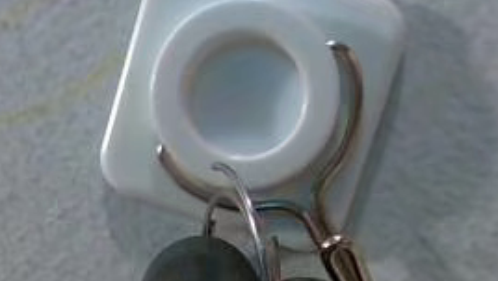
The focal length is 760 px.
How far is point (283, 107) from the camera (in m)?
0.12
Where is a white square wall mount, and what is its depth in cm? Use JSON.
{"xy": [229, 77], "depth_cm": 12.1}
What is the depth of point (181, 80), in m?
0.12
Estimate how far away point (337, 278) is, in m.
0.13
